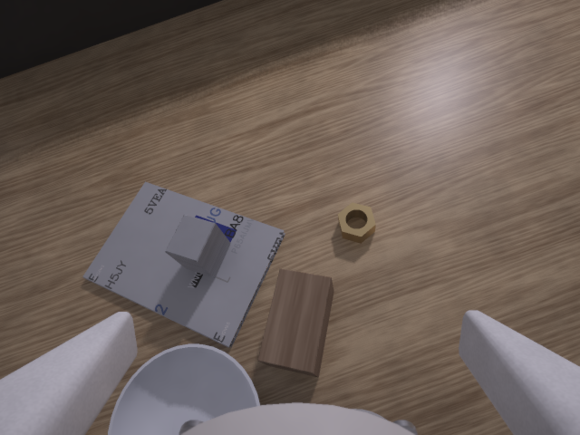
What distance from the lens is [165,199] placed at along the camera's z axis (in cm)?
49.7

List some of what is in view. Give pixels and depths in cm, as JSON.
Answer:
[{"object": "nut", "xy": [356, 213], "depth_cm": 44.5}, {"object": "bowl", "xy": [181, 391], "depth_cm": 39.3}, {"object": "block", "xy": [297, 323], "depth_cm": 35.8}, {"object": "book", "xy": [175, 285], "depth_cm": 44.1}]

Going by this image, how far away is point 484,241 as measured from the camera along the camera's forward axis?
1.371 ft

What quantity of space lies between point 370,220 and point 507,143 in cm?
20.3

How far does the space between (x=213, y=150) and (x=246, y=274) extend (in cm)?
19.4

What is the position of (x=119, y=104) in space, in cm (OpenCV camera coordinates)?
(-27.1, -17.9, 60.3)

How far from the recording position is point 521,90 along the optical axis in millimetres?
497

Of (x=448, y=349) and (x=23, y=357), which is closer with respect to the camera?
(x=448, y=349)

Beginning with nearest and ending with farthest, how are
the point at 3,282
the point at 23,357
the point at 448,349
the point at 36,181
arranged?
the point at 448,349
the point at 23,357
the point at 3,282
the point at 36,181

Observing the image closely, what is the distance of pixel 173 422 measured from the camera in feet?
1.254

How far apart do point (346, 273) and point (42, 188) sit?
45.3 cm

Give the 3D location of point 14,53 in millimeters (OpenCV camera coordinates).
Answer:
(-472, -280, 651)

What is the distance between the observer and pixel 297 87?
1.838 feet

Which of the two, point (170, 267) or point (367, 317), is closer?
point (367, 317)

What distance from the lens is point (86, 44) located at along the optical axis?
67.4 centimetres

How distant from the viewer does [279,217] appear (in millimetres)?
470

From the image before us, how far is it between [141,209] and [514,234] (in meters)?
0.446

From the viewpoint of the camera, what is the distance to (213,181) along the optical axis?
1.671ft
